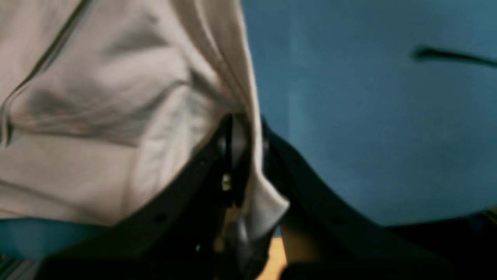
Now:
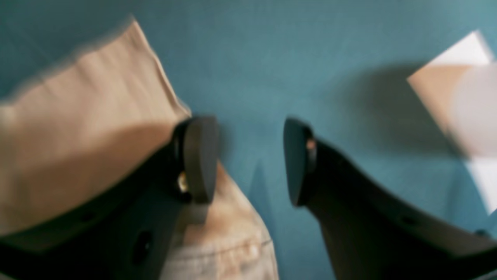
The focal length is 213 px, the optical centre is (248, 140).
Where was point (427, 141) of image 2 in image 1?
out of view
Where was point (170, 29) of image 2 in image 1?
out of view
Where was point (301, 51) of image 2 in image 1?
out of view
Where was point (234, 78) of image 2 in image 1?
out of view
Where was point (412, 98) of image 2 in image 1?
out of view
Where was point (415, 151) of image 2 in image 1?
out of view
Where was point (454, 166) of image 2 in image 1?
out of view
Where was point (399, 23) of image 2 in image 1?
out of view
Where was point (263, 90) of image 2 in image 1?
out of view
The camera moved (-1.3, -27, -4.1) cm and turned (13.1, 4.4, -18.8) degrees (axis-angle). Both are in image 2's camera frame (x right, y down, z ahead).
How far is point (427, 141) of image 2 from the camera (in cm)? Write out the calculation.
In image 1: out of view, so can't triangulate
Depth ~ 16.3 cm
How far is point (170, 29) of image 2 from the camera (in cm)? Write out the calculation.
In image 1: out of view, so can't triangulate
Depth ~ 15.2 cm
